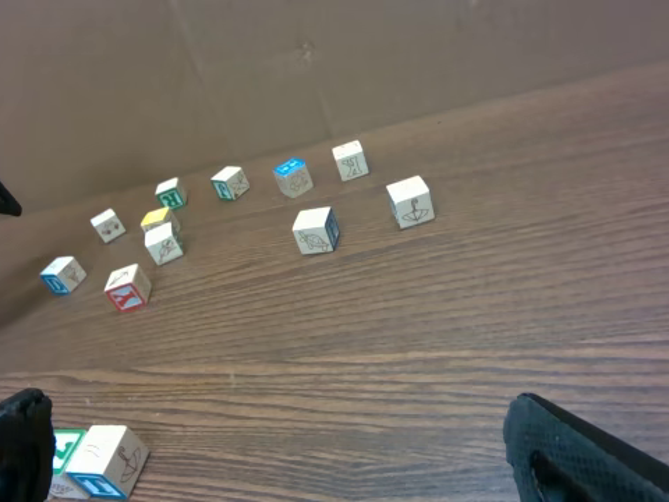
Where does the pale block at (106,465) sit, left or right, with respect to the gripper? left
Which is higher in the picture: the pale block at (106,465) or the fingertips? the fingertips
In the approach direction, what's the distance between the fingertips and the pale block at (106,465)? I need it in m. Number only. 0.11
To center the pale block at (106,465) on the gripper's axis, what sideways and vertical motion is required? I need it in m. 0.11 left and 0.15 down
